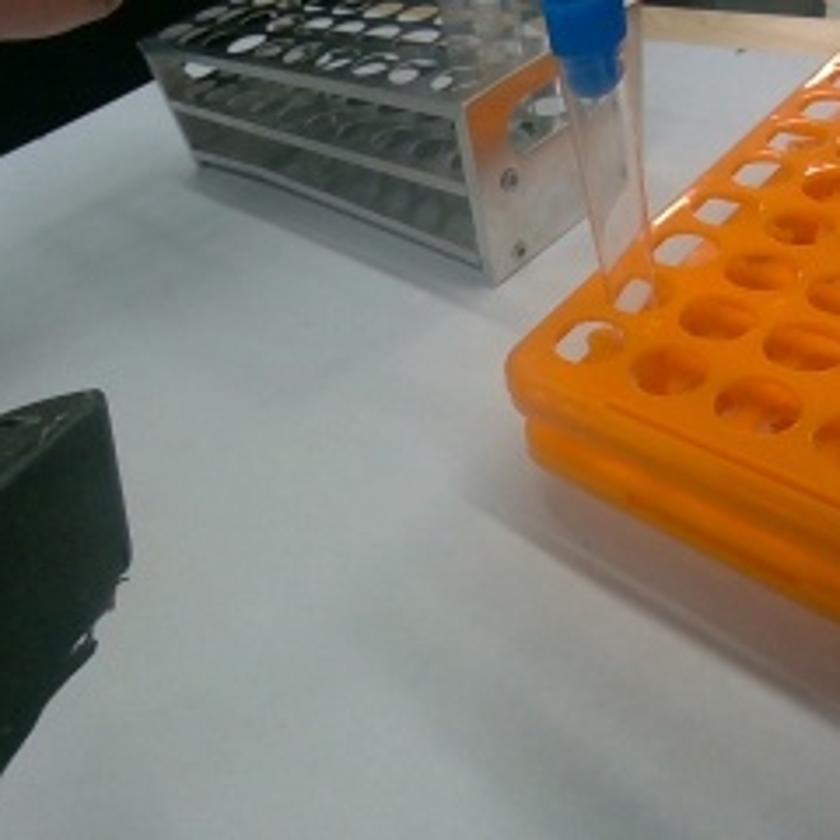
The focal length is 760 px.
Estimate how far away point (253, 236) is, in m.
0.37
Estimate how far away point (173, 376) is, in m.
0.30
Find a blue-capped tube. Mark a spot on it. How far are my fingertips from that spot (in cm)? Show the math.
Where the fingertips would meet: pixel (503, 463), depth ≈ 11.2 cm
Blue-capped tube: pixel (600, 47), depth ≈ 15.0 cm
Ahead = object depth - fingertip depth = 15.0 - 11.2 = 3.8 cm
Right of the fingertips ≈ 2.2 cm
Down from the fingertips ≈ -8.0 cm
Straight-line distance = √(ahead² + right² + down²) = √(3.8² + 2.2² + (-8.0)²) = 9.1 cm
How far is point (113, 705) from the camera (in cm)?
20.2
